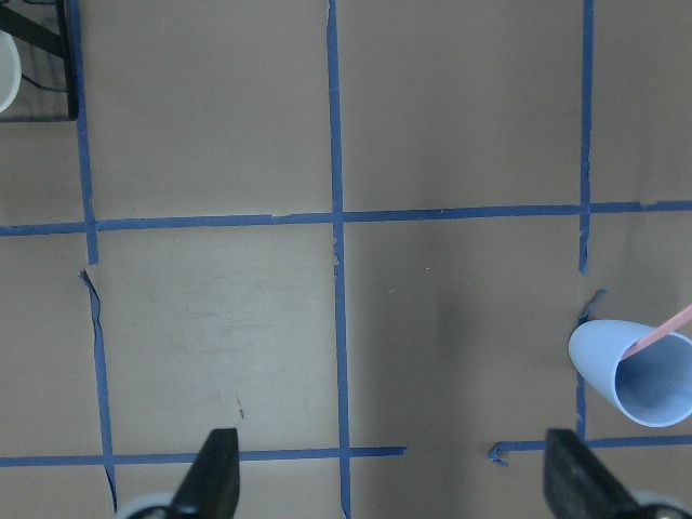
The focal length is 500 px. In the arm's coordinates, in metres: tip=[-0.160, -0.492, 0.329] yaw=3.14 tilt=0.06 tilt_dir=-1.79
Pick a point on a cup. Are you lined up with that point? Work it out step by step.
Cup: pixel (647, 384)
Spot straight below the gripper: (360, 302)
Error right in the picture ≈ 0.256 m
Error up in the picture ≈ -0.075 m
Picture right, in the arm's axes = (cos(yaw), sin(yaw)) = (cos(3.14), sin(3.14)) = (-1.000, 0.002)
Picture up, in the arm's axes = (-sin(yaw), cos(yaw)) = (-0.002, -1.000)
Move = error right × picture right + error up × picture up = 0.256 × (-1.000, 0.002) + (-0.075) × (-0.002, -1.000) = (-0.256, 0.076) m
New position = tip + move = (-0.160, -0.492) + (-0.256, 0.076) = (-0.416, -0.416) m
Distance to move = √((-0.256)² + 0.076²) = 0.267 m
Lined up (within 0.02 m)? 0.267 ≥ 0.02, so no
